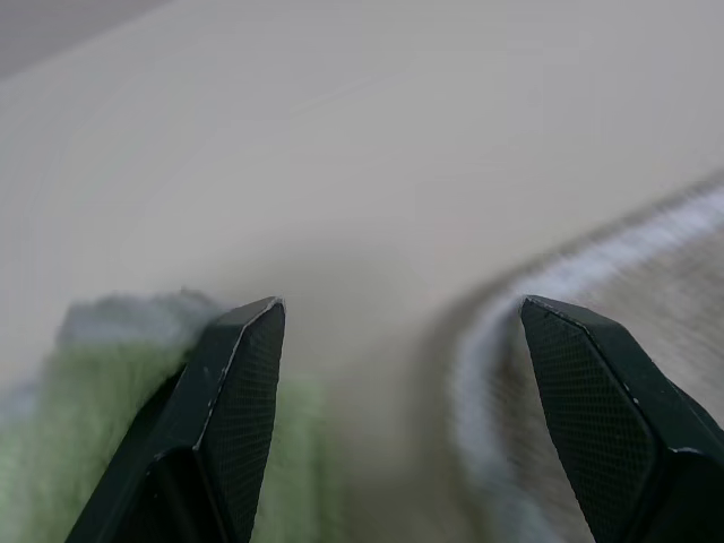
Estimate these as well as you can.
What depth would a depth sensor at the camera report for the spot at pixel x=493, y=332?
A) 11.2 centimetres
B) 23.4 centimetres
A) 11.2 centimetres
How far does the camera sit from the spot at pixel x=145, y=345?
A) 57.4 centimetres
B) 29.0 centimetres
C) 14.7 centimetres
D) 7.4 centimetres
D) 7.4 centimetres
Estimate the distance from the camera to the spot at pixel x=329, y=501.
A) 9.8 centimetres
B) 5.3 centimetres
A) 9.8 centimetres
Find the distance between the spot at pixel x=336, y=523 and the camera.
A) 9.6 centimetres
B) 20.5 centimetres
A) 9.6 centimetres
Is the gap between the camera and the spot at pixel x=677, y=200 smaller than 30 centimetres?
A) Yes
B) No
A) Yes
Tell me how far into the scene the spot at pixel x=646, y=514 sits, measured from the camera.
A) 4.1 centimetres
B) 6.0 centimetres
C) 2.8 centimetres
B) 6.0 centimetres
Find the distance between the spot at pixel x=111, y=369 and the camera.
A) 4.2 centimetres
B) 7.0 centimetres
B) 7.0 centimetres
